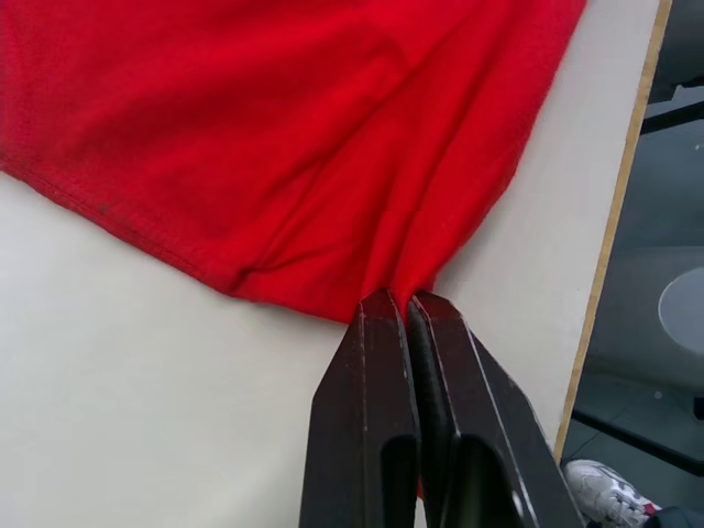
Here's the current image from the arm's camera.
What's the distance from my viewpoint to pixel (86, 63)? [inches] 4.3 inches
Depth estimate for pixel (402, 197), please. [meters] 0.107 meters
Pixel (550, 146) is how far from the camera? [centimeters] 12.7 centimeters
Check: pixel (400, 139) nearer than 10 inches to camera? Yes
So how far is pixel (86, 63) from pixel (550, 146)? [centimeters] 12.8 centimeters
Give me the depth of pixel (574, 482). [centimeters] 75.9 centimeters
